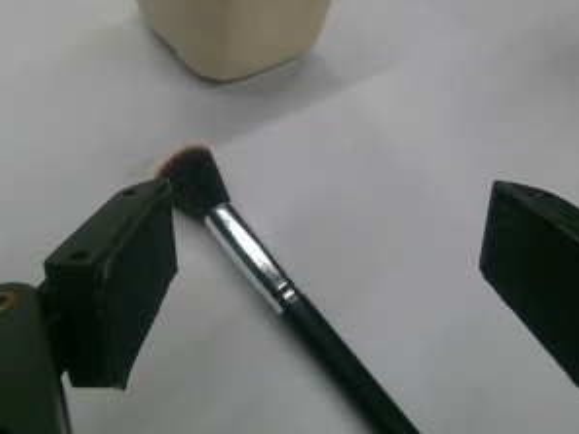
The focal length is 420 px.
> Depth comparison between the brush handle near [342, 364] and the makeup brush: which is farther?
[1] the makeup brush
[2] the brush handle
1
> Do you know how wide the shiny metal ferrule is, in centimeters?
1.2 cm
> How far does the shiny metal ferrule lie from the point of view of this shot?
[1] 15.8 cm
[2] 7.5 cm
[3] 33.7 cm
1
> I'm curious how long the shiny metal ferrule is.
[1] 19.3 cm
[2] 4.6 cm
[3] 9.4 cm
2
